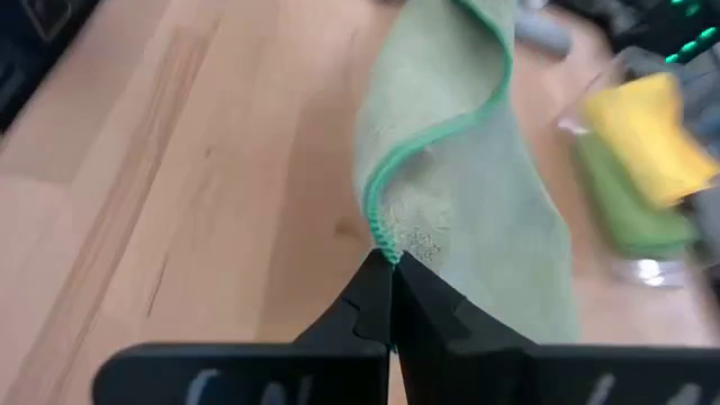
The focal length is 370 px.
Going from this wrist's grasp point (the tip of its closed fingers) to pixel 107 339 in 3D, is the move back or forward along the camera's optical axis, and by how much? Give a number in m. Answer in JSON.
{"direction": "forward", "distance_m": 0.107}

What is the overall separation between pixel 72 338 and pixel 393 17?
461 millimetres

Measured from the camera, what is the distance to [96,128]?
27.0 cm

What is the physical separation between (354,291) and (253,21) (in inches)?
15.06

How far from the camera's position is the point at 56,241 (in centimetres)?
23.0

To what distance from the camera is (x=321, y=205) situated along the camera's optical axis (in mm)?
310

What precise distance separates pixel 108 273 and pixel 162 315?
1.72 inches

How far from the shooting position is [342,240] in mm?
302

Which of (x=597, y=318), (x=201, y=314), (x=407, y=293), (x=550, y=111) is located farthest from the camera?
(x=550, y=111)

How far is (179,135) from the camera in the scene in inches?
11.48

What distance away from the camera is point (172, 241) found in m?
0.26

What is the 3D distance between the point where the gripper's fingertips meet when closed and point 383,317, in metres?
0.04

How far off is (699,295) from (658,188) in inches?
5.92

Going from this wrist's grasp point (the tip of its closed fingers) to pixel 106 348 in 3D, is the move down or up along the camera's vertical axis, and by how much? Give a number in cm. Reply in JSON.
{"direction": "down", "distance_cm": 6.8}

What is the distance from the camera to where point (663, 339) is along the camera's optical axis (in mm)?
385

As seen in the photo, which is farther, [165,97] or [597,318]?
[597,318]

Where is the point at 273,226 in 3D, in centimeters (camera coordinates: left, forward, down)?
(6.7, 28.6, 1.9)

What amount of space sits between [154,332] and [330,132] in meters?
0.22

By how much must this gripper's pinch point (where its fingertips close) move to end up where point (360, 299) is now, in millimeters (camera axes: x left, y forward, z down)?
(10, -39, 0)

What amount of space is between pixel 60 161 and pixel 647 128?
601mm

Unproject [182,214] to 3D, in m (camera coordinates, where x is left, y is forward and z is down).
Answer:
(0.129, 0.265, 0.009)

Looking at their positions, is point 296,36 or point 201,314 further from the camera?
point 296,36

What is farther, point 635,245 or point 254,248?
point 635,245

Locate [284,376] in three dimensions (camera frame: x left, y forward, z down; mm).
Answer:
(7, 35, 17)

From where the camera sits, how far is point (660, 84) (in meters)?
0.45

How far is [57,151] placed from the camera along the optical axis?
254 mm

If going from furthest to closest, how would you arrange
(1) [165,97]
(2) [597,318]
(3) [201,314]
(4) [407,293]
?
(2) [597,318], (1) [165,97], (3) [201,314], (4) [407,293]
